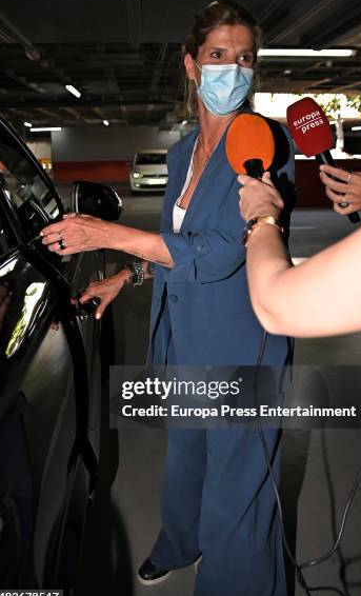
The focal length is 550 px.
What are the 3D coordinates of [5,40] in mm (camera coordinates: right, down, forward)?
(-2183, -3216, 6869)

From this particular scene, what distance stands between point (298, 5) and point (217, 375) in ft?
17.7

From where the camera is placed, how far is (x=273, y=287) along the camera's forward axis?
0.80 m

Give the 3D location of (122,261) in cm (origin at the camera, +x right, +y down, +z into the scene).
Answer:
(-75, -47, 719)

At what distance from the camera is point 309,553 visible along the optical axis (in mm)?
2067

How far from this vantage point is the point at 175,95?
17062mm

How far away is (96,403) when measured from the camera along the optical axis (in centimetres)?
189

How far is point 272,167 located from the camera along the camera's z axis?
1.41 m

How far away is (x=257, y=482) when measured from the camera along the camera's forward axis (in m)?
1.54

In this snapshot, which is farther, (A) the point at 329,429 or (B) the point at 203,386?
(A) the point at 329,429

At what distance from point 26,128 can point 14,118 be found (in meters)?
6.12

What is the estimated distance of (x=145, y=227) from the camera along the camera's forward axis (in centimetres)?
1019

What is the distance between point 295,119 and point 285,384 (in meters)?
0.79

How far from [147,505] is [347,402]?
1437 mm

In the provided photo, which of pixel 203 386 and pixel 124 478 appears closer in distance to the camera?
pixel 203 386

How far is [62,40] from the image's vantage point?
663 centimetres

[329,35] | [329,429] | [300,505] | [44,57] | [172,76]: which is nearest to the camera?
[300,505]

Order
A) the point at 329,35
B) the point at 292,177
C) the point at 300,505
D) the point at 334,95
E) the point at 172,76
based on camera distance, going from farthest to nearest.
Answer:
the point at 334,95 > the point at 172,76 > the point at 329,35 > the point at 300,505 > the point at 292,177

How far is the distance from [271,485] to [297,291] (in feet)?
3.20

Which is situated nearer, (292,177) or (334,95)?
(292,177)

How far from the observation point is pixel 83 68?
38.3ft

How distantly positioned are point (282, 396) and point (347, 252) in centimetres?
96

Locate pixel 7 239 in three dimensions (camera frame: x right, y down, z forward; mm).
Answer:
(-502, -170, 1609)
